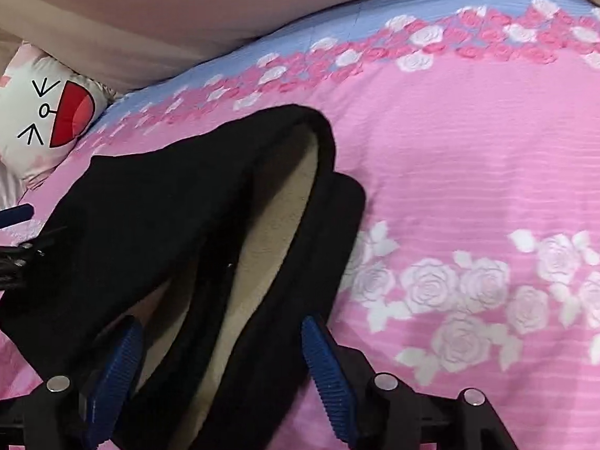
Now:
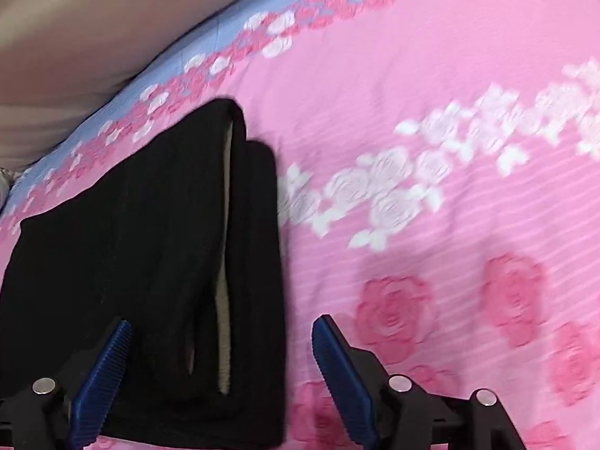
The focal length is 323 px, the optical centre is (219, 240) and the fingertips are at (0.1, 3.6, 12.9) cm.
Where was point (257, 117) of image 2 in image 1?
[366, 142]
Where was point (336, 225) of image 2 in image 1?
[394, 326]
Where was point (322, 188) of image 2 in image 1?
[400, 271]
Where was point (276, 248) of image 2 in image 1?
[326, 312]
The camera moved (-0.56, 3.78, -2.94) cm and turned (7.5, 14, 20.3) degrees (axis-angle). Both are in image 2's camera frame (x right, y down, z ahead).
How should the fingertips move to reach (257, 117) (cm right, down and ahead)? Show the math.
In image 1: (366, 142)
Lens distortion: too large to triangulate
Depth by eye ≈ 25.8 cm
Right of the camera ≈ 3.2 cm
Down from the camera ≈ -10.4 cm
From the fingertips = (right, down, depth) − fingertips = (3.2, -10.4, 25.8) − (0.1, 3.6, 12.9) = (3.1, -14.0, 12.9) cm
Is that point where the fingertips would close? no
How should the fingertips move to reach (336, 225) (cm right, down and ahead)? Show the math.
In image 1: (394, 326)
Lens distortion: significant, but it mostly cancels in the depth
With the camera's turn undone = (394, 326) rotated by (-7.5, -14, -20.3) degrees = (331, 312)
Shift in y = 312 − 225 = 87 px
Pixels from centre = 312 − 240 = 72 px
Depth = (focal length × move down − pixels from centre × move ahead) / shift = (323 × 3.78 − 72 × (-2.94)) / 87 = (1220.94 − (-211.68)) / 87 = 1432.62 / 87 = 16.5 cm
Right of the camera ≈ 6.2 cm
Down from the camera ≈ -0.8 cm
From the fingertips = (right, down, depth) − fingertips = (6.2, -0.8, 16.5) − (0.1, 3.6, 12.9) = (6.1, -4.4, 3.6) cm
Is that point where the fingertips would close? no
